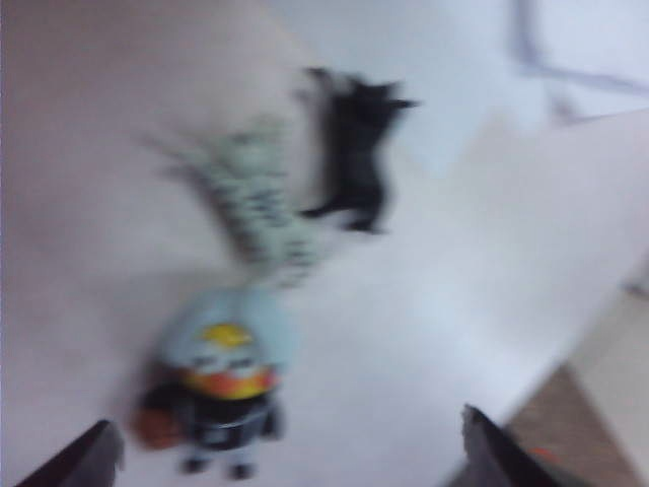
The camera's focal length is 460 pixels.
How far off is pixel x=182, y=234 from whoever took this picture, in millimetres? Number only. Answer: 155
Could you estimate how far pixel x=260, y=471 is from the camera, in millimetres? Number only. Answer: 169
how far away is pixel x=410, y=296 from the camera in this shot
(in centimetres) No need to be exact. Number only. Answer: 18
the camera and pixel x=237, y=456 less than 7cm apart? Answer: no
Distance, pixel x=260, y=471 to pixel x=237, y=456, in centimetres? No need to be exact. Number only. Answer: 1
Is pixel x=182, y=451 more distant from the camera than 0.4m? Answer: no
